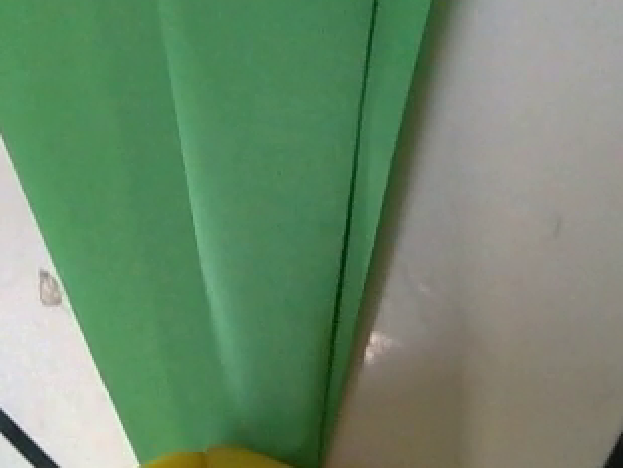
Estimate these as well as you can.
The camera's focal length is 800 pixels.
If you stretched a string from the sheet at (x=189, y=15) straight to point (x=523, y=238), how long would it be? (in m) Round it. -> 0.04 metres.
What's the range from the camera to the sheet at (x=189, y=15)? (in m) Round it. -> 0.09 metres.
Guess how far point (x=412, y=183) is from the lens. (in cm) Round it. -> 8 centimetres.
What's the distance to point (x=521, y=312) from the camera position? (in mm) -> 75 millimetres.
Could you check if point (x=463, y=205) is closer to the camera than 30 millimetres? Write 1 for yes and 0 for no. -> 0
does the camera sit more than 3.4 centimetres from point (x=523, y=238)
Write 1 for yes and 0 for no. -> 1
